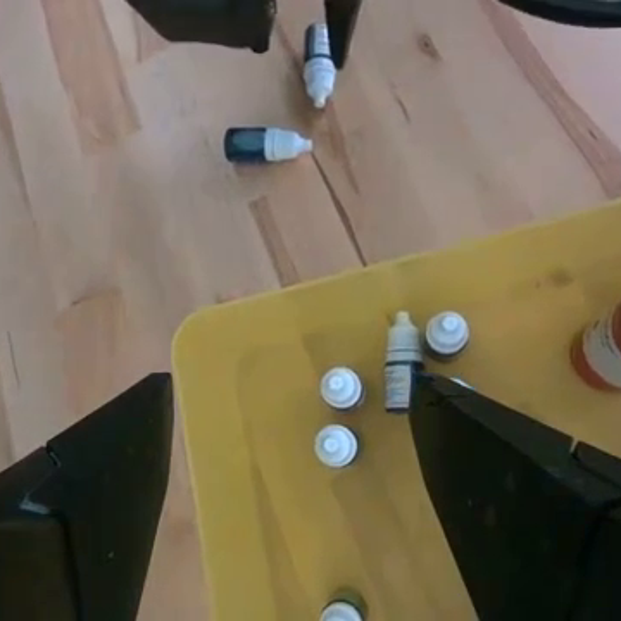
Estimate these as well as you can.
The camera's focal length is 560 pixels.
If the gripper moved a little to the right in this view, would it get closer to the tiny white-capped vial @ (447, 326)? yes
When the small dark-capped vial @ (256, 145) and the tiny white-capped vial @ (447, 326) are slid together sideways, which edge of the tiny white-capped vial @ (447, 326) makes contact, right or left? left
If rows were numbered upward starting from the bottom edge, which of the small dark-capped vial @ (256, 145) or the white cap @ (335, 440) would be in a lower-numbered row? the white cap
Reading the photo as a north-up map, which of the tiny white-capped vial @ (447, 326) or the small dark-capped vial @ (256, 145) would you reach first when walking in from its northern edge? the small dark-capped vial
